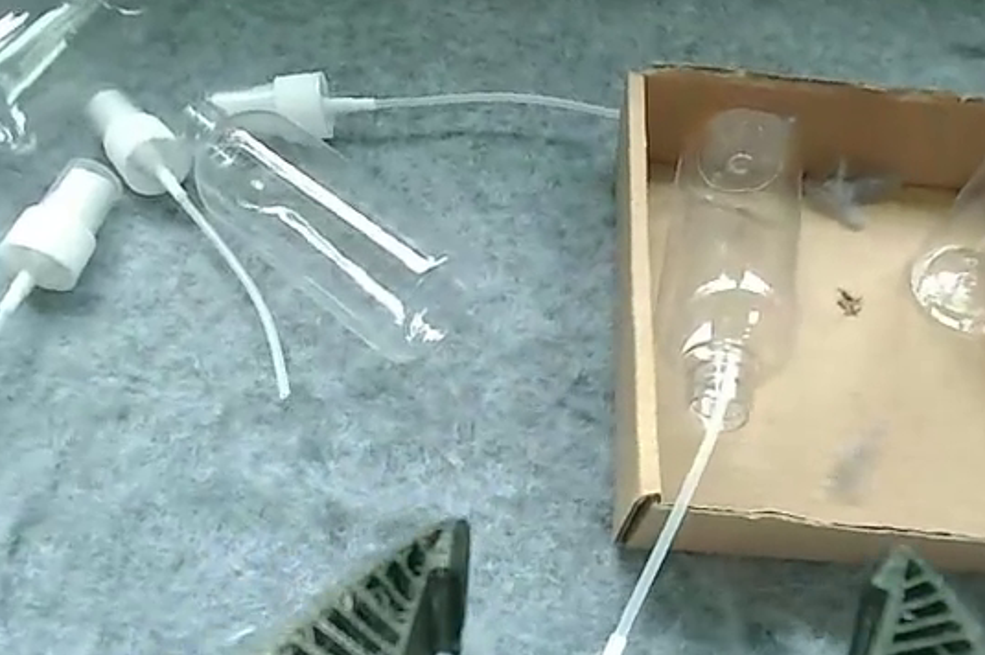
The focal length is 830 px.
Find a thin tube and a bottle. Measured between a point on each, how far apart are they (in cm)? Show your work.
Thin tube: at (547, 102), depth ≈ 32.5 cm
Bottle: at (728, 267), depth ≈ 28.8 cm
Offset in the image plane ≈ 9.4 cm
Depth offset = 32.5 − 28.8 = 3.7 cm
Distance = √(offset in the image plane² + depth offset²) = √(9.4² + 3.7²) = 10.1 cm
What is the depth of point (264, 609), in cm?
22.9
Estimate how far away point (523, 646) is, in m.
0.231
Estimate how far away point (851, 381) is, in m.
0.278
